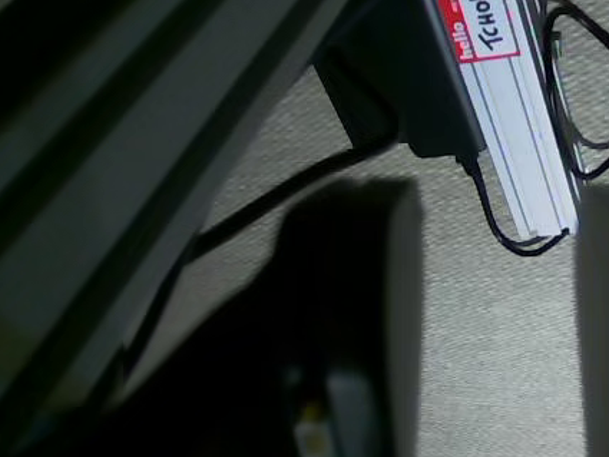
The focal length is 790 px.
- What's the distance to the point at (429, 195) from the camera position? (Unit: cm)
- 80.3 cm.
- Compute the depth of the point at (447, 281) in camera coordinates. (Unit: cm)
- 88.1 cm.
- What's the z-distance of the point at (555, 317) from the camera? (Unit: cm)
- 85.6 cm.
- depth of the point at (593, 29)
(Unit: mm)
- 581 mm.
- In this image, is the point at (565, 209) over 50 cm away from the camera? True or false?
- True.
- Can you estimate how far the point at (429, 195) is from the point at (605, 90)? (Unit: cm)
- 23.7 cm.
